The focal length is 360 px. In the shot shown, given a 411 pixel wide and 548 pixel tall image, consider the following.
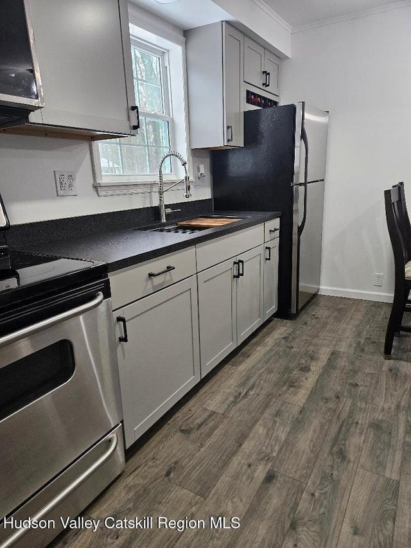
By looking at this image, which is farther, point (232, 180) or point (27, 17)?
point (232, 180)

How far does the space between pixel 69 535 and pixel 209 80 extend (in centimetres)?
269

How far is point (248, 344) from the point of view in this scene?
8.55 ft

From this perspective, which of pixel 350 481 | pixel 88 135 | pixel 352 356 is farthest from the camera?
pixel 352 356

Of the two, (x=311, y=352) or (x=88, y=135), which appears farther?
(x=311, y=352)

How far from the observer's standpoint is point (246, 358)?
2.41 metres

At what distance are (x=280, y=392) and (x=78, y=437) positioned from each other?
1.16 metres

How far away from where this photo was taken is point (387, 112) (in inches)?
120

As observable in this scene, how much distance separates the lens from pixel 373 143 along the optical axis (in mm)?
3135

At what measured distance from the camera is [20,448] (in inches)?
41.2

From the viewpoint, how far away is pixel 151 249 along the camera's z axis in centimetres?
152

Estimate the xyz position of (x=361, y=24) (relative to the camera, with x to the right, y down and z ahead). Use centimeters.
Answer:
(128, -206, 300)

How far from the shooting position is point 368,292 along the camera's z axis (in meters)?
3.41

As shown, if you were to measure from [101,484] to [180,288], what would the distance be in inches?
33.9

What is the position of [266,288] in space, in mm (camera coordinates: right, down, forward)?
(458, 111, 2740)

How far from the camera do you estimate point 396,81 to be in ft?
9.72

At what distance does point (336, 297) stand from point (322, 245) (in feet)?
1.72

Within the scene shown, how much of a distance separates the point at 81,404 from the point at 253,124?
7.72 ft

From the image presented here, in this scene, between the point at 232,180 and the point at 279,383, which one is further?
the point at 232,180

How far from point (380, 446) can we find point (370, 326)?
4.57 feet

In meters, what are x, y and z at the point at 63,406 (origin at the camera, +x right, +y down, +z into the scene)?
(-0.45, 0.42, 1.16)

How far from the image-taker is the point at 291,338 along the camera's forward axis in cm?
267

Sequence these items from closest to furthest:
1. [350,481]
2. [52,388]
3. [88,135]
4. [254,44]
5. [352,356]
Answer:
[52,388], [350,481], [88,135], [352,356], [254,44]
